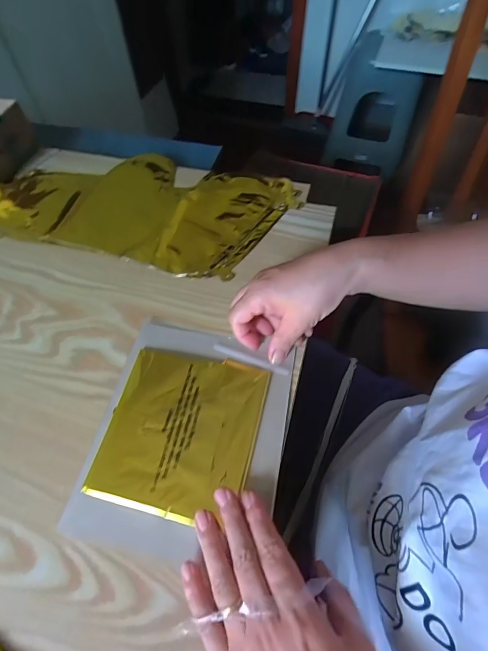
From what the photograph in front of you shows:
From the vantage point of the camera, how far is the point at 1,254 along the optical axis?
434mm

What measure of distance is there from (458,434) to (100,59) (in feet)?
5.305

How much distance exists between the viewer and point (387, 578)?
0.933ft

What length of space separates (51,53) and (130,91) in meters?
0.314

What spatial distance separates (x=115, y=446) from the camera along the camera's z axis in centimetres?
29.3

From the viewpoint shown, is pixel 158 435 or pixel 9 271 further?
pixel 9 271

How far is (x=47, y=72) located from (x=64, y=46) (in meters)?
0.114

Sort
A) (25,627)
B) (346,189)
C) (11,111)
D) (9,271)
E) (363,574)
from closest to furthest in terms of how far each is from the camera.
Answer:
(25,627), (363,574), (9,271), (11,111), (346,189)

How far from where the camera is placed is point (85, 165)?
538mm

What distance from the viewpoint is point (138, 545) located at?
0.258m

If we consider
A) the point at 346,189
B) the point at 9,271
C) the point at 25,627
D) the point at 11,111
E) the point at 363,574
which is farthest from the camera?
the point at 346,189

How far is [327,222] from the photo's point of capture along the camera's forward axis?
445 mm

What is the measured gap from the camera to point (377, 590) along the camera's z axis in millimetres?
282

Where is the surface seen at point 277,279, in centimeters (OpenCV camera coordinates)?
(2.9, -4.1, 29.7)

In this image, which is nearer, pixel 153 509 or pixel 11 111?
pixel 153 509

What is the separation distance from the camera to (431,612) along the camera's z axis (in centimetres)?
23.2

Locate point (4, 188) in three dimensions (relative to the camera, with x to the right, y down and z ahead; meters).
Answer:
(-0.367, -0.209, 0.495)

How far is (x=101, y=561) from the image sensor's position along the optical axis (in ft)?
0.839

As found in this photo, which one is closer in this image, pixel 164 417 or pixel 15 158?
pixel 164 417

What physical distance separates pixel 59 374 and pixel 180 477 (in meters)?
0.166

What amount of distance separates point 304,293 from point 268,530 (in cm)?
18.1

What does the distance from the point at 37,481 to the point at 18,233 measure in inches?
13.69

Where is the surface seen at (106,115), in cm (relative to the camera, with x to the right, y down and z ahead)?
(-61.1, -93.5, 144.4)
